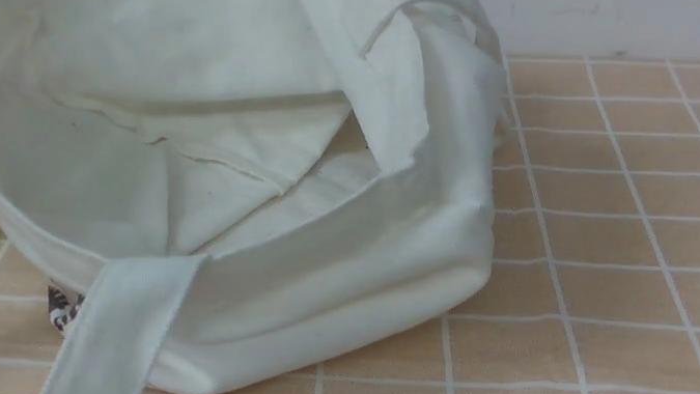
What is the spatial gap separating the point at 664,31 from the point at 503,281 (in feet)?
0.87

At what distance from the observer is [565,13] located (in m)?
0.56

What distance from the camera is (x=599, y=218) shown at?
16.68 inches

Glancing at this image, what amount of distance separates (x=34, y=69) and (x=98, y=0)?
40 millimetres

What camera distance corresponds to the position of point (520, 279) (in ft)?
1.25

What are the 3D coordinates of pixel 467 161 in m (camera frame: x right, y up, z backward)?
(0.039, 0.012, -0.316)

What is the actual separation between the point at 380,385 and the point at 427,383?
1.7 centimetres

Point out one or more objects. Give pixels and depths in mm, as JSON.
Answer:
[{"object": "bag", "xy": [242, 143], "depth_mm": 429}]

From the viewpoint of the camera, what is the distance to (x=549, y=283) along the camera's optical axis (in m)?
0.38

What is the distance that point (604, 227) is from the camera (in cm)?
41.8

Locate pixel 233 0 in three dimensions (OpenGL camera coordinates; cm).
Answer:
(-5.2, 8.7, -41.6)

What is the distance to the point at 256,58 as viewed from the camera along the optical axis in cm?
41.8

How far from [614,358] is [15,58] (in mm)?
261

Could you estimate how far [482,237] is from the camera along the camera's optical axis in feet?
1.01

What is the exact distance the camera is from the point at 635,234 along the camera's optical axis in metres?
0.41
